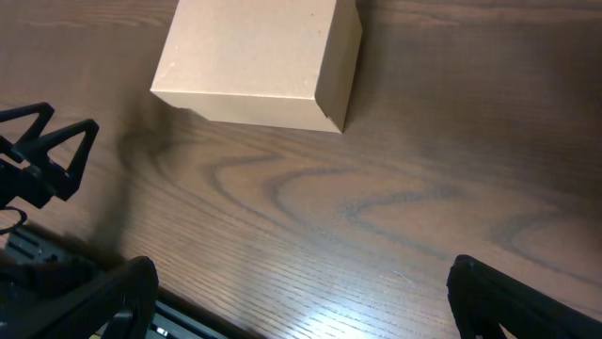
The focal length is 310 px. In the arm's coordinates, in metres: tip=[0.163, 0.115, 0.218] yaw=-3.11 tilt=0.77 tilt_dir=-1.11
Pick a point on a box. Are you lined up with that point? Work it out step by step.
Box: at (256, 69)
Going straight down, the gripper lands at: (386, 259)
Offset right in the picture ≈ -0.093 m
Offset up in the picture ≈ 0.171 m
Picture right, in the arm's axes = (cos(yaw), sin(yaw)) = (cos(-3.11), sin(-3.11)) = (-1.000, -0.032)
Picture up, in the arm's axes = (-sin(yaw), cos(yaw)) = (0.032, -1.000)
Move = offset right × picture right + offset up × picture up = -0.093 × (-1.000, -0.032) + 0.171 × (0.032, -1.000) = (0.098, -0.168) m
Goal = tip + move = (0.163, 0.115) + (0.098, -0.168) = (0.261, -0.053) m
Length of the move = √(0.098² + (-0.168)²) = 0.194 m
Lined up (within 0.02 m)? 0.194 ≥ 0.02, so no
